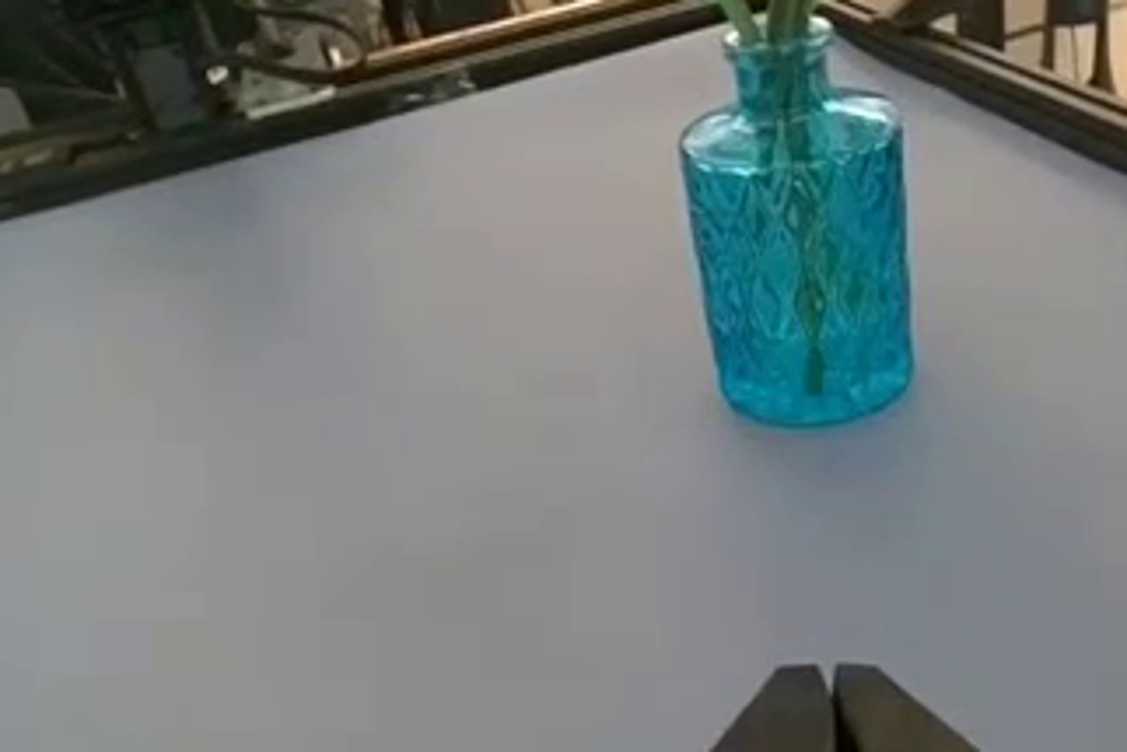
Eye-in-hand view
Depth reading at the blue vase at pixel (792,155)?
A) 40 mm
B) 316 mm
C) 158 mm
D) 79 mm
B
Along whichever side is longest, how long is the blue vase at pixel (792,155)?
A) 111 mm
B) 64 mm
A
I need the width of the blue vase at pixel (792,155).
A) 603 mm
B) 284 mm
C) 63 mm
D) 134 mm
C
